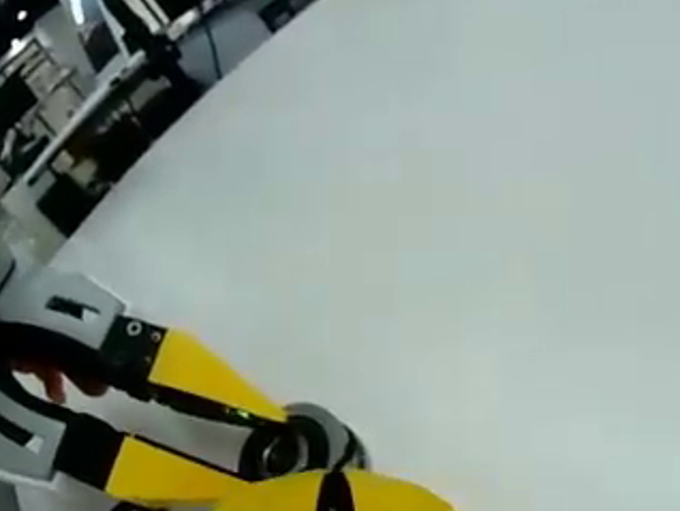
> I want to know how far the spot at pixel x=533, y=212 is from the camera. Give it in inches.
The spot at pixel x=533, y=212 is at a depth of 6.8in.
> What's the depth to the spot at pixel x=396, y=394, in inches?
The spot at pixel x=396, y=394 appears at a camera distance of 6.0in.
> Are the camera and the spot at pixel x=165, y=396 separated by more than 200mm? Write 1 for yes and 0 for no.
0
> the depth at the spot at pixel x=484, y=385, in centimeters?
The z-distance from the camera to the spot at pixel x=484, y=385 is 13.7cm.
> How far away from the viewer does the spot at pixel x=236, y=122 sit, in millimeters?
In camera coordinates, the spot at pixel x=236, y=122 has a depth of 451mm.
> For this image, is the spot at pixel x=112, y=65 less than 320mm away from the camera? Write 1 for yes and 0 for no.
0
